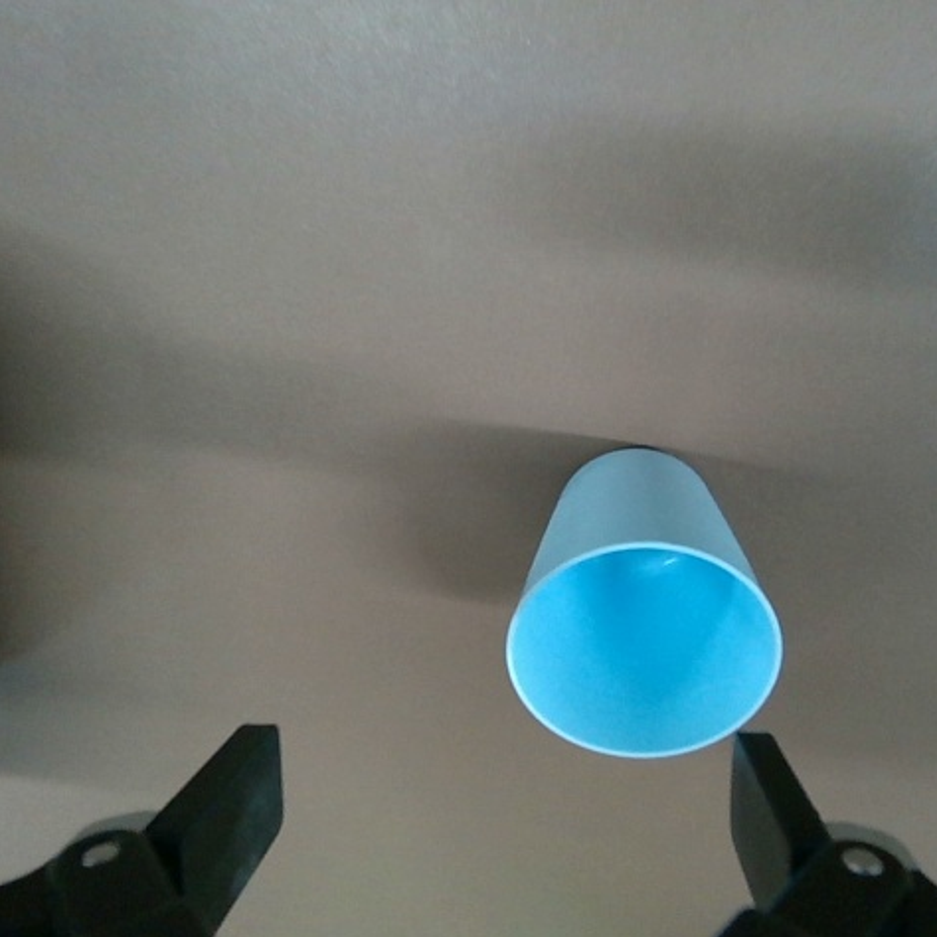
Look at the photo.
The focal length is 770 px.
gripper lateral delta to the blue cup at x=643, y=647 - 0.041 m to the right.
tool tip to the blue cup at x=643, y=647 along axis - 0.102 m.
